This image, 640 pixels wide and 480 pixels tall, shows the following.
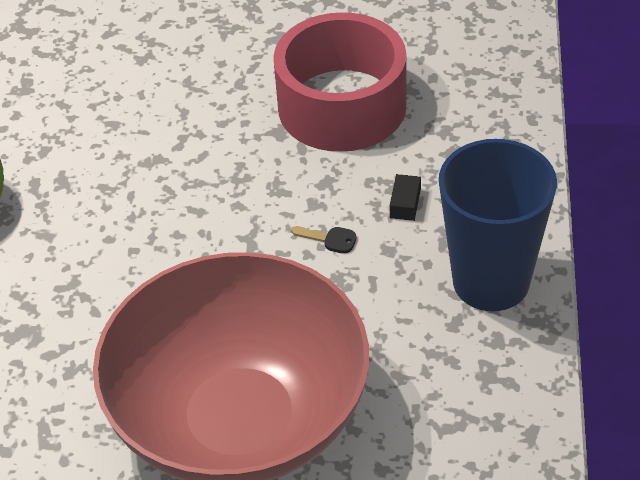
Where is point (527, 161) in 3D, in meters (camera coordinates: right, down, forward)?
(0.126, -0.048, 0.902)

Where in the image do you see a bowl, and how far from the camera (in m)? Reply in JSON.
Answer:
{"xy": [231, 367], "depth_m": 0.909}

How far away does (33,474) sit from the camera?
0.869 meters

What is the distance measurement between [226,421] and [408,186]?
213 mm

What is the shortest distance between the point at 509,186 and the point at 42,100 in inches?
14.36

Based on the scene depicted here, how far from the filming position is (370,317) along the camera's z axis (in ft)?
3.069

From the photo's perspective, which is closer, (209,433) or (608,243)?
(209,433)

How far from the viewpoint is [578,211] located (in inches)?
83.42

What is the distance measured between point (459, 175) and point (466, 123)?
14.6 centimetres

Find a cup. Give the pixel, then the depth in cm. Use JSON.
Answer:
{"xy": [495, 193], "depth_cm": 92.8}

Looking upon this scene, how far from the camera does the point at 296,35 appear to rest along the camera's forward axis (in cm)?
104.5

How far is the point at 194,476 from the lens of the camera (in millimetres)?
803

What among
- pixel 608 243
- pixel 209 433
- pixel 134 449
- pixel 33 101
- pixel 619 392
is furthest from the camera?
pixel 608 243

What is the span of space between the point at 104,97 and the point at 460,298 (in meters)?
0.316

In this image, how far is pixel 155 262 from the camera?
38.36 inches

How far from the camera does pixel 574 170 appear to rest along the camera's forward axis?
7.128 ft

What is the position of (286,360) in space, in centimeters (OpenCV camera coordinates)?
(-2.0, 7.4, 90.7)

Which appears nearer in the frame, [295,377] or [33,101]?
[295,377]

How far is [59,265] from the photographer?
38.44 inches
